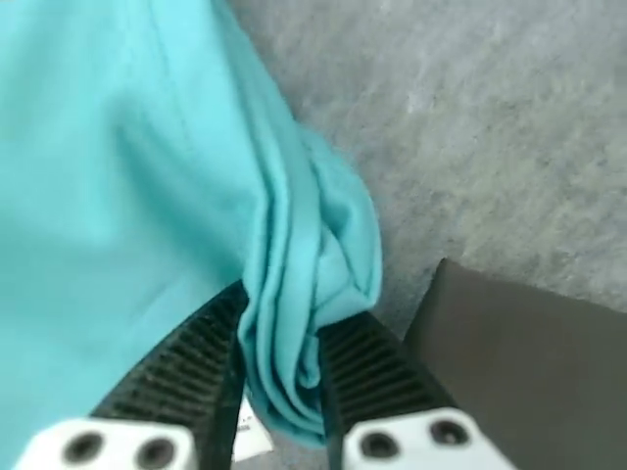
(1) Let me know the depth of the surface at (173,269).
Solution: 12.9 cm
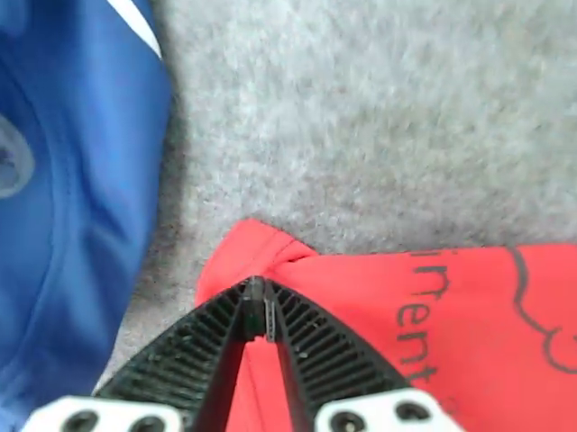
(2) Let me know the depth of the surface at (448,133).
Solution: 13.5 cm
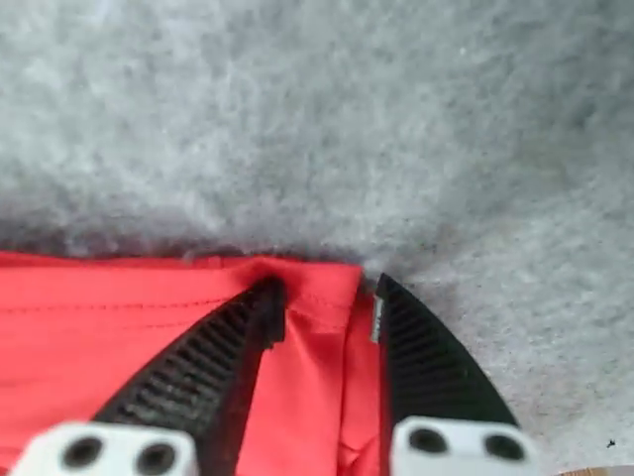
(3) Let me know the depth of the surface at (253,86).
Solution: 7.9 cm
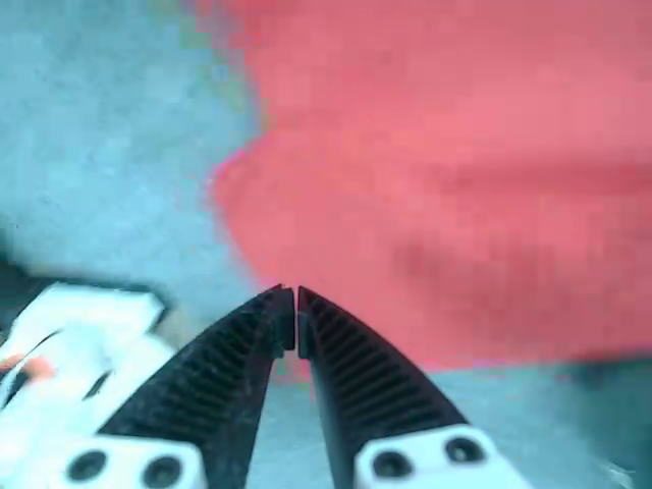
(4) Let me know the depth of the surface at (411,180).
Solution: 15.6 cm
